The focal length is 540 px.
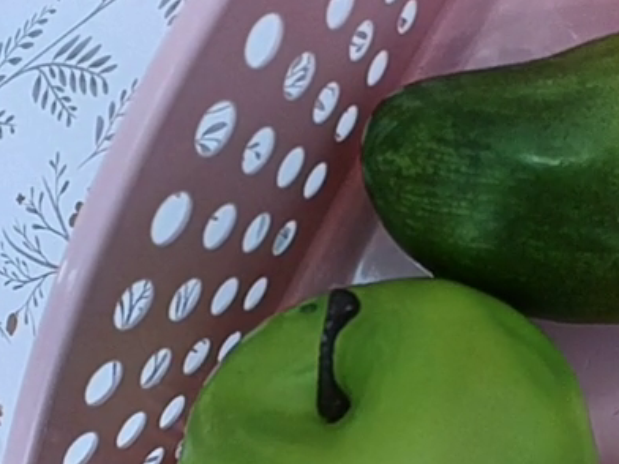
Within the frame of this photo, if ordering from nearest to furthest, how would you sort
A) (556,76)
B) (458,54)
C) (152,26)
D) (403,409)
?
(403,409)
(556,76)
(458,54)
(152,26)

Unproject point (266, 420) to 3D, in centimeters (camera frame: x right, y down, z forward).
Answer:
(-0.7, 2.8, 7.7)

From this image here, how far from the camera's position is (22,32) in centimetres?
18.3

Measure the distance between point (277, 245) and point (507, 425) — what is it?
66 mm

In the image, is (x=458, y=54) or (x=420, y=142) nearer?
(x=420, y=142)

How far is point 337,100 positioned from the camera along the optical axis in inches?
4.22

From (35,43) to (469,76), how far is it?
0.16 metres

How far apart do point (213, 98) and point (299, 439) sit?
1.93 inches

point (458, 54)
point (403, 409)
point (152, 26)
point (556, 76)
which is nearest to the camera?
point (403, 409)

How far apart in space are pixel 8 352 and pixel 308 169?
140 millimetres

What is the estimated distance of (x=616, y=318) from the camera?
8.8 centimetres

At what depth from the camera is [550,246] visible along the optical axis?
0.08 m

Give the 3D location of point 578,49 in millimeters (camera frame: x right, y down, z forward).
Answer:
(51, -37, 91)

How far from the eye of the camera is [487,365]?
2.79 inches

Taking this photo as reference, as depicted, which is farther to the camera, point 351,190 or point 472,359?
point 351,190

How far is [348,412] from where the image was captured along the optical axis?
0.07m

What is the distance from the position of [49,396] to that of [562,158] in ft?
0.29

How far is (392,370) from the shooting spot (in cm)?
7.3

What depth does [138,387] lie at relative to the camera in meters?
0.09

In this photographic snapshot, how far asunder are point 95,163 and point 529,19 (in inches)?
5.45

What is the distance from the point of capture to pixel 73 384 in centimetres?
7.4

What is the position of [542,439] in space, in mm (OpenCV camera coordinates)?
(32, 28, 65)

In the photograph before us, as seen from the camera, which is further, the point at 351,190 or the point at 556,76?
the point at 351,190
